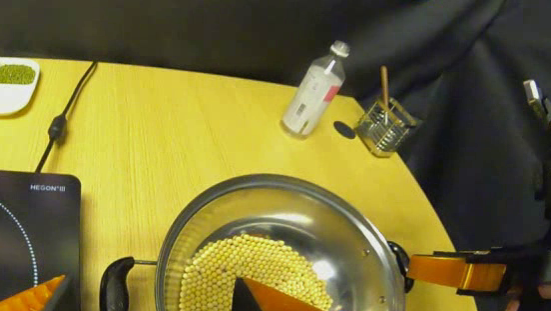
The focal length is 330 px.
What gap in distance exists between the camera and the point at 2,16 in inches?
12.65

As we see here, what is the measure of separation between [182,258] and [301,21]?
51.0cm

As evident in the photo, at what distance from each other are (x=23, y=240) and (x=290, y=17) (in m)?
0.56

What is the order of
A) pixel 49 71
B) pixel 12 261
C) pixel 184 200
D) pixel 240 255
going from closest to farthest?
1. pixel 12 261
2. pixel 240 255
3. pixel 184 200
4. pixel 49 71

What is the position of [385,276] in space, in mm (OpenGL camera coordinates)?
(128, -138, -305)

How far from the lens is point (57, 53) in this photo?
0.42m

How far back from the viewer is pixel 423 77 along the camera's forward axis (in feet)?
2.62

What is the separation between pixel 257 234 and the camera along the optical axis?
12.85 inches

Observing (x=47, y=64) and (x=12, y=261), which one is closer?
(x=12, y=261)

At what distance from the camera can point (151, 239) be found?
291 millimetres

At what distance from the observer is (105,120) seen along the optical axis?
37.8 centimetres

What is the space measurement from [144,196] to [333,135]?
0.39m

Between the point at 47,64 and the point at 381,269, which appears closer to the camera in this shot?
the point at 381,269

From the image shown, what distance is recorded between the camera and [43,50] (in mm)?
404

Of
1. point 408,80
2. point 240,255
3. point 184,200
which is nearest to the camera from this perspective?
point 240,255

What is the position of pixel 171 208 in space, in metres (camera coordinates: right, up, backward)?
(-0.111, -0.066, -0.329)

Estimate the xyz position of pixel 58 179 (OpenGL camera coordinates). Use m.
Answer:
(-0.190, -0.026, -0.235)

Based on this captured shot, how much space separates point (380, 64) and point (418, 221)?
416 mm

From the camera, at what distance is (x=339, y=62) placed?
0.47m

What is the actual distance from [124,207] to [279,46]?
452mm

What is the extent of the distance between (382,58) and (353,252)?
563mm

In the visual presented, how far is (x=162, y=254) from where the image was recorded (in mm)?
203

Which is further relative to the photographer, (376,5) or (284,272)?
(376,5)
